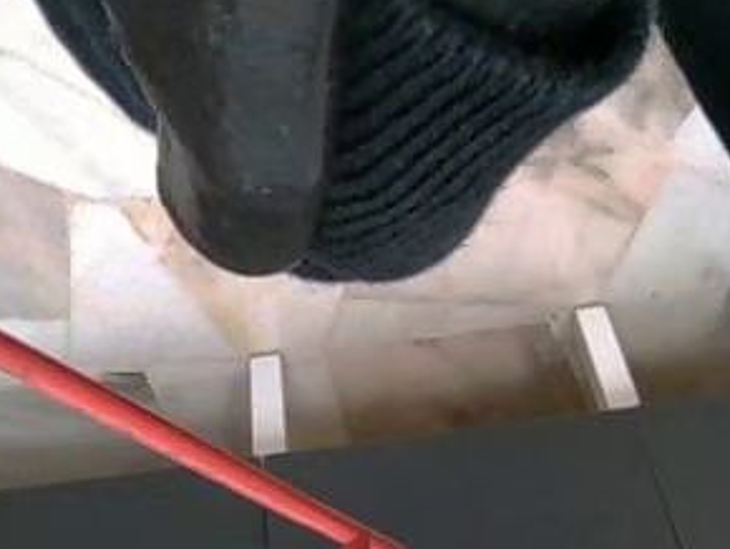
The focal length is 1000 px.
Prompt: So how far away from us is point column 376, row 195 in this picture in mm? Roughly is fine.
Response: About 76 millimetres.

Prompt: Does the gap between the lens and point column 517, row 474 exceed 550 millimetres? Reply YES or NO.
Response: YES.

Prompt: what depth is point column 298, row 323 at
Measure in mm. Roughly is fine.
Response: About 1195 millimetres.

